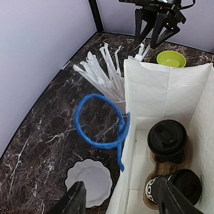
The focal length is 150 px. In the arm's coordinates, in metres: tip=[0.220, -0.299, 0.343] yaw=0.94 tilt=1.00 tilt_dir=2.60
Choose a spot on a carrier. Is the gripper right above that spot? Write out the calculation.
Carrier: at (160, 168)
Where the gripper would land: (138, 193)
Gap right in the picture ≈ 0.060 m
Gap up in the picture ≈ 0.062 m
Picture right, in the arm's axes = (cos(yaw), sin(yaw)) = (cos(0.94), sin(0.94)) = (0.590, 0.808)
Picture up, in the arm's axes = (-sin(yaw), cos(yaw)) = (-0.808, 0.590)
Move = gap right × picture right + gap up × picture up = 0.060 × (0.590, 0.808) + 0.062 × (-0.808, 0.590) = (-0.015, 0.085) m
Target = tip + move = (0.220, -0.299) + (-0.015, 0.085) = (0.205, -0.214) m
Length of the move = √((-0.015)² + 0.085²) = 0.086 m
Lined up (within 0.02 m)? 0.086 ≥ 0.02, so no
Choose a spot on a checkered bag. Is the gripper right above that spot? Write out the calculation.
Checkered bag: at (175, 84)
Where the gripper would land: (138, 193)
Gap right in the picture ≈ 0.085 m
Gap up in the picture ≈ 0.166 m
Picture right, in the arm's axes = (cos(yaw), sin(yaw)) = (cos(0.94), sin(0.94)) = (0.590, 0.808)
Picture up, in the arm's axes = (-sin(yaw), cos(yaw)) = (-0.808, 0.590)
Move = gap right × picture right + gap up × picture up = 0.085 × (0.590, 0.808) + 0.166 × (-0.808, 0.590) = (-0.084, 0.167) m
Target = tip + move = (0.220, -0.299) + (-0.084, 0.167) = (0.136, -0.132) m
Length of the move = √((-0.084)² + 0.167²) = 0.187 m
Lined up (within 0.02 m)? 0.187 ≥ 0.02, so no
